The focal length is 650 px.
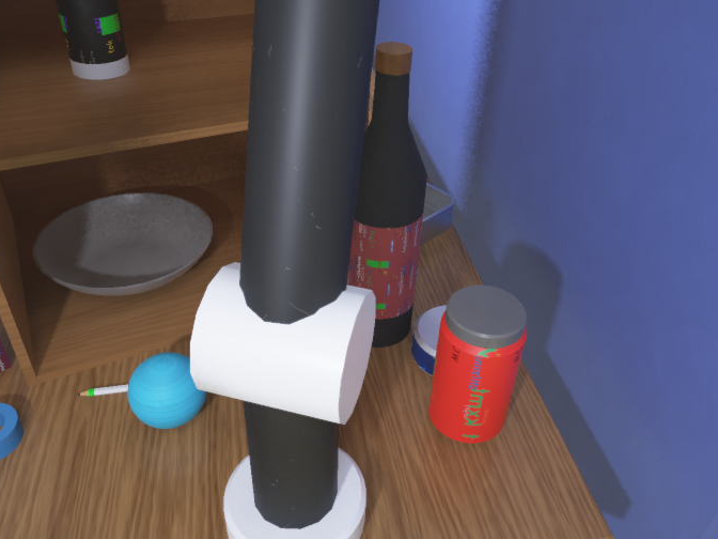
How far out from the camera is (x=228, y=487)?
1.664 feet

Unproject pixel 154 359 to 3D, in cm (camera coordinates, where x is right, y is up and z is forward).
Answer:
(-17.7, -7.8, 56.8)

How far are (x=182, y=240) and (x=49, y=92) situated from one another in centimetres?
23.7

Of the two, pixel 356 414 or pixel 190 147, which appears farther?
pixel 190 147

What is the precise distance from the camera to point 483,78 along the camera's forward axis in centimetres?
92.0

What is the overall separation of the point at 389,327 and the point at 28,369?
1.128 ft

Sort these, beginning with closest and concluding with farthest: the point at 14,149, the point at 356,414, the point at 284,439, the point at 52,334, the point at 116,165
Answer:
the point at 284,439 < the point at 14,149 < the point at 356,414 < the point at 52,334 < the point at 116,165

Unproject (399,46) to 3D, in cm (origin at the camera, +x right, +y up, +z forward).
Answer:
(3.3, 18.3, 53.2)

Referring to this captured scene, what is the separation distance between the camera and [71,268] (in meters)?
0.739

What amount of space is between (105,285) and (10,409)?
0.183 metres

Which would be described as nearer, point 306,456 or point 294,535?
point 306,456

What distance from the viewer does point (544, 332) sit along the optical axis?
78.6cm

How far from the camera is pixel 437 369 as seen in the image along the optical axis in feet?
1.842

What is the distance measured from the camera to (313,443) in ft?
1.395

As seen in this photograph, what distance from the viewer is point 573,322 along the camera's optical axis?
711mm

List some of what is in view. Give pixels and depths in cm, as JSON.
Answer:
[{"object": "ball", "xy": [165, 391], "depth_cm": 55.1}, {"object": "jar", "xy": [477, 363], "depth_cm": 51.9}, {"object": "bottle", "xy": [389, 200], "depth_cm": 57.2}]

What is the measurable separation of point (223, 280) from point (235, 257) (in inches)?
15.83

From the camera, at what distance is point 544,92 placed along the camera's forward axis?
0.736 meters
